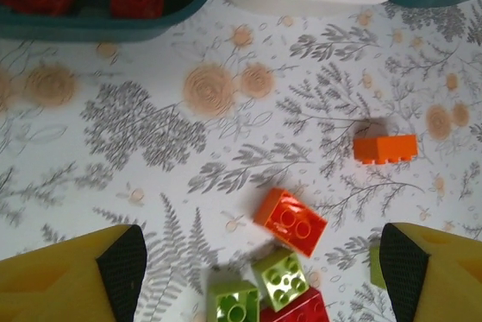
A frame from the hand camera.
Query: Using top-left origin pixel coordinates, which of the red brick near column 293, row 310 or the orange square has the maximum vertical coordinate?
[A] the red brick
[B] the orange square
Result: A
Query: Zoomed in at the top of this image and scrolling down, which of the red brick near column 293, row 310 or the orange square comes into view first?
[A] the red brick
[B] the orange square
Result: B
